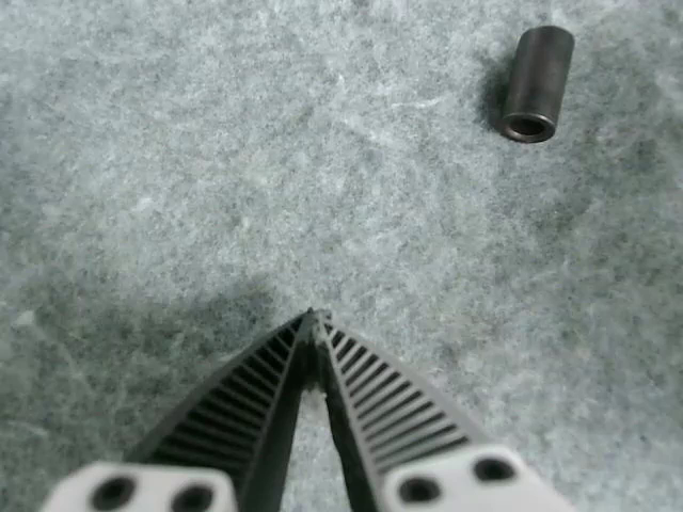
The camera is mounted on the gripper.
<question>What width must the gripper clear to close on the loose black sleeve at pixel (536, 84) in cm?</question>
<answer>1.7 centimeters</answer>
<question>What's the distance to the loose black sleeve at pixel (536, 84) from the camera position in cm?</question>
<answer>15.1 centimeters</answer>
